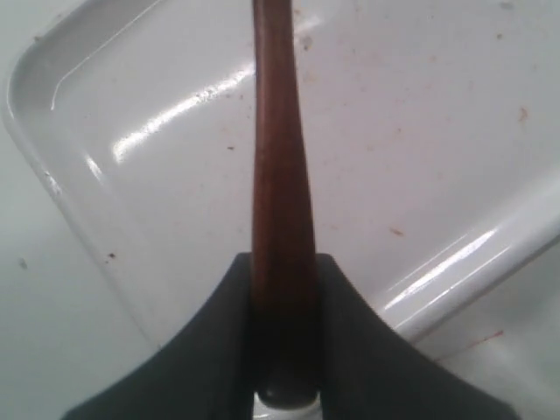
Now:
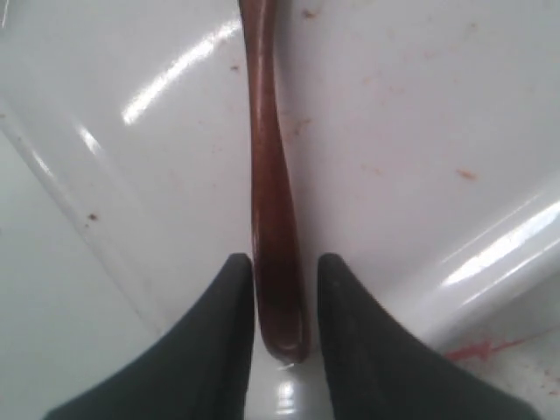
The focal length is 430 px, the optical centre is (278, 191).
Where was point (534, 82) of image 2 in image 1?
[445, 173]
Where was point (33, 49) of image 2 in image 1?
[70, 124]
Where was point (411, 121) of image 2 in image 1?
[360, 195]
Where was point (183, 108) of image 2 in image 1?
[188, 177]
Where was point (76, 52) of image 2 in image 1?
[105, 130]
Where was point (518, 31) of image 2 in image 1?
[434, 136]
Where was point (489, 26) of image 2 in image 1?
[414, 132]
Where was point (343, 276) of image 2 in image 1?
on the gripper
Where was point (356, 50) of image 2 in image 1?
[321, 142]
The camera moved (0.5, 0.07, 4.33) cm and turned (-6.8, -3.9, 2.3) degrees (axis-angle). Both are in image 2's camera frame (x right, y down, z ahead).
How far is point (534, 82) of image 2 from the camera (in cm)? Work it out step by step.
In image 1: (445, 173)
Lens distortion: small
Corrected for the turn = (445, 173) rotated by (6.8, 3.9, -2.3) degrees = (480, 112)
Parallax in x = 480 - 534 = -54 px
Pixels from centre = 480 - 278 = 202 px
Depth = (focal length * move right - pixels from centre * move ahead) / parallax = (430 * 0.5 - 202 * 4.33) / (-54) = (215 - 874.66) / (-54) = -659.66 / (-54) = 12.2 cm
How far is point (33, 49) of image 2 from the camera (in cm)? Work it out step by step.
In image 1: (70, 124)
Lens distortion: small
Corrected for the turn = (70, 124) rotated by (6.8, 3.9, -2.3) degrees = (97, 81)
Parallax in x = 97 - 33 = 64 px
Pixels from centre = 97 - 278 = -181 px
Depth = (focal length * move right - pixels from centre * move ahead) / parallax = (430 * 0.5 - (-181) * 4.33) / 64 = (215 - (-783.73)) / 64 = 998.73 / 64 = 15.6 cm
